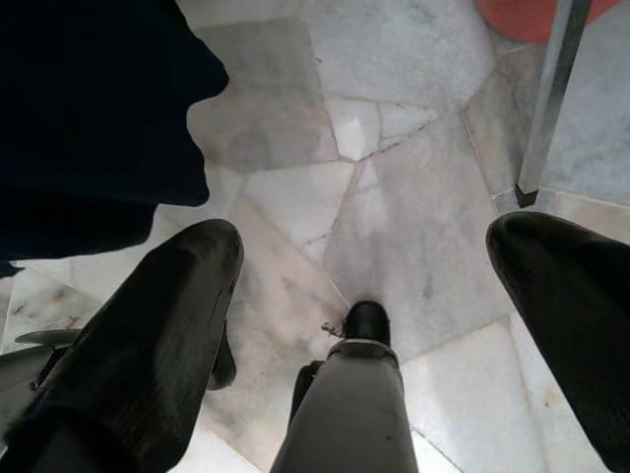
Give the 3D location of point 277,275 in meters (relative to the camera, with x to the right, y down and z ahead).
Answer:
(-0.065, 0.068, 0.644)

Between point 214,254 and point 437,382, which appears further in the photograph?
point 437,382

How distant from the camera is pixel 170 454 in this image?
0.216 ft

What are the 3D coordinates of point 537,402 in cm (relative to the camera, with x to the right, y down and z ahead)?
(32.7, 25.0, 58.5)

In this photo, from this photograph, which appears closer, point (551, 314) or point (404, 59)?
point (551, 314)

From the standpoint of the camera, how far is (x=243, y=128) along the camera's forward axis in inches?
25.99

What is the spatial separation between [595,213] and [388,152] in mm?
318

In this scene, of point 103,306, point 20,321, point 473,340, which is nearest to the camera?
point 103,306

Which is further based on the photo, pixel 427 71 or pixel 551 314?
pixel 427 71

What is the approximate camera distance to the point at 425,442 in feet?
2.00

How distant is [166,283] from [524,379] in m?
0.65

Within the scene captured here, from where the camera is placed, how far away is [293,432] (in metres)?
0.18

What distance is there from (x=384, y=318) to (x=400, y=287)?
0.183 feet

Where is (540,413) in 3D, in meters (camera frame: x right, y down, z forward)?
(0.331, 0.266, 0.584)

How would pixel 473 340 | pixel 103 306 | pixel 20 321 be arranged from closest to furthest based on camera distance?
pixel 103 306
pixel 473 340
pixel 20 321

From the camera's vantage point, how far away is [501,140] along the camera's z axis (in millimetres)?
600

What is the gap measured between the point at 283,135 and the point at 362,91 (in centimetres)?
14.5

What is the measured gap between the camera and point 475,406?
23.53 inches

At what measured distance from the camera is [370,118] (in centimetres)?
63.1

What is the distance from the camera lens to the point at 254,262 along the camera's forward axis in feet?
2.13

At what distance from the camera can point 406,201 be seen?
24.38 inches

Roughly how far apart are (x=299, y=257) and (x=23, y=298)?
1.724 ft

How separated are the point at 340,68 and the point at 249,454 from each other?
653 mm
